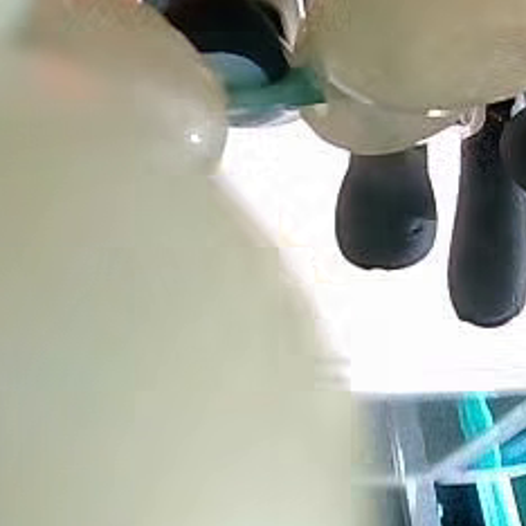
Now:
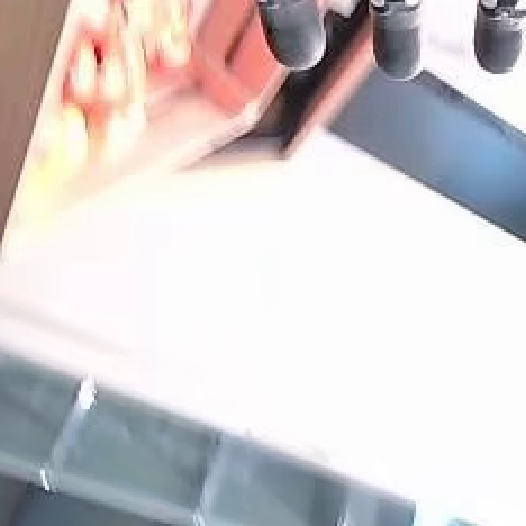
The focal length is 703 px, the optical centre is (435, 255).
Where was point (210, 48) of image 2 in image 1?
hidden
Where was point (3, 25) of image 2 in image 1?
out of view
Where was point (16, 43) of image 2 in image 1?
out of view
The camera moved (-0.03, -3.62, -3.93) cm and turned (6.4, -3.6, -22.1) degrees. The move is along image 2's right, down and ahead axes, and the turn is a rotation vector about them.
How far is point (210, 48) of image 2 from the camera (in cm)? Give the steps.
Match in image 1: hidden, so can't triangulate
Estimated depth ≈ 91.8 cm
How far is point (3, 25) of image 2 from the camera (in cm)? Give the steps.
Match in image 1: out of view, so can't triangulate
Estimated depth ≈ 52.1 cm
